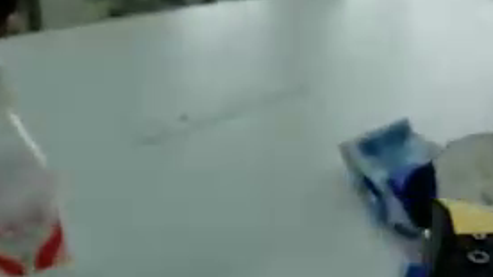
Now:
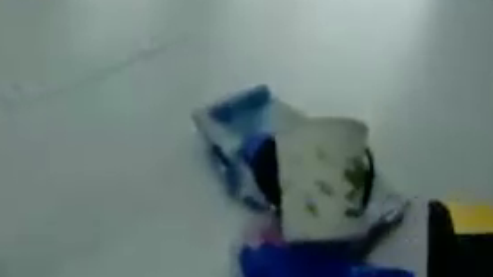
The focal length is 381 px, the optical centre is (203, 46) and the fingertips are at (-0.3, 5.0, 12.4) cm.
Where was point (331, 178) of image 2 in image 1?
[492, 190]
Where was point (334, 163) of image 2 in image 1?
out of view
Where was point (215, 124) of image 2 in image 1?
[362, 156]
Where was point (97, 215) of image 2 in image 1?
[245, 243]
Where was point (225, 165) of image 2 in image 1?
[375, 194]
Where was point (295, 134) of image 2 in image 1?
[454, 151]
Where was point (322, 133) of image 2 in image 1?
[481, 147]
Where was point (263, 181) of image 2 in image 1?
[413, 208]
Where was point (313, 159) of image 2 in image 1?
[476, 173]
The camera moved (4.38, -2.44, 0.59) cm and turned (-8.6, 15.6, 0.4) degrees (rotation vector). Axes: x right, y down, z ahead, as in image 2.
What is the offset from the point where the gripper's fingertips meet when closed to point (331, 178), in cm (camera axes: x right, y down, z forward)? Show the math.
Same point in image 1: (492, 190)
Lens distortion: too large to triangulate
Estimated depth ≈ 22.0 cm
Right of the camera ≈ 8.0 cm
Down from the camera ≈ 8.4 cm
Offset = (right, down, depth) − fingertips = (8.0, 8.4, 22.0) − (-0.3, 5.0, 12.4) = (8.3, 3.4, 9.6) cm
Would closing now pinch that exact spot? no
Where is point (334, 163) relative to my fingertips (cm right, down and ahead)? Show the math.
Same point in image 1: out of view, so can't triangulate
Estimated depth ≈ 22.4 cm
Right of the camera ≈ 8.4 cm
Down from the camera ≈ 7.5 cm
Offset = (right, down, depth) − fingertips = (8.4, 7.5, 22.4) − (-0.3, 5.0, 12.4) = (8.7, 2.5, 10.0) cm
Would closing now pinch that exact spot? no
